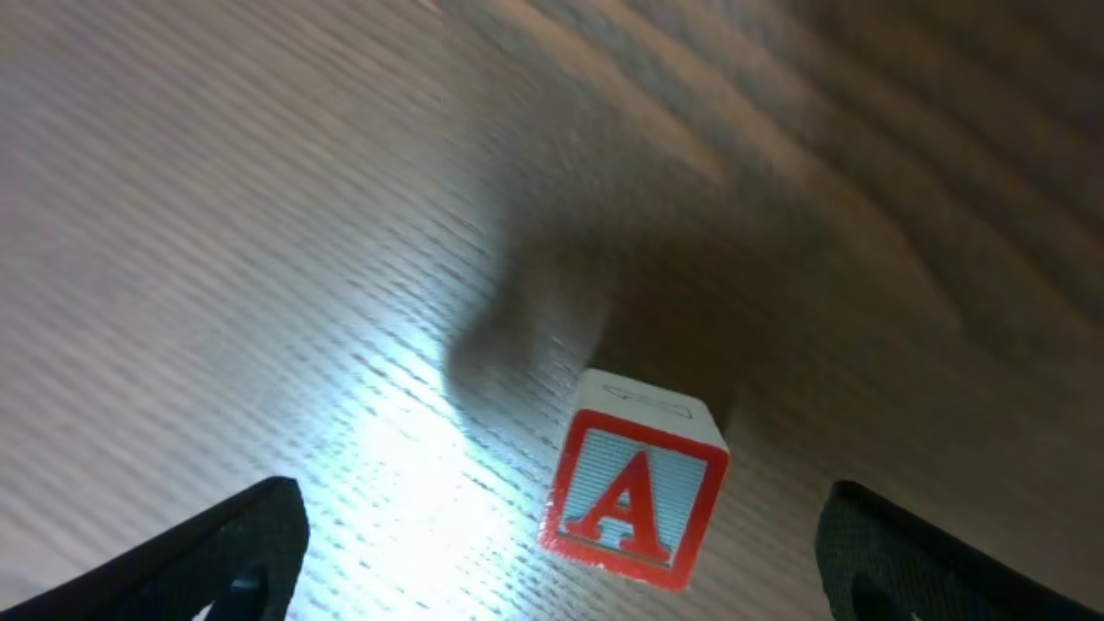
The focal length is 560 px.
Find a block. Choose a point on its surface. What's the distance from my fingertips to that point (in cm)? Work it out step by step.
Where the fingertips would meet: pixel (549, 509), depth ≈ 9.5 cm
Block: pixel (642, 468), depth ≈ 10.0 cm
Ahead = object depth − fingertip depth = 10.0 − 9.5 = 0.5 cm
Right of the fingertips ≈ 1.7 cm
Down from the fingertips ≈ -0.6 cm
Total distance = √(ahead² + right² + down²) = √(0.5² + 1.7² + (-0.6)²) = 1.9 cm
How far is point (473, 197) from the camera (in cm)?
12.5
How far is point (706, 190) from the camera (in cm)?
12.0
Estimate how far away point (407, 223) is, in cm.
12.7
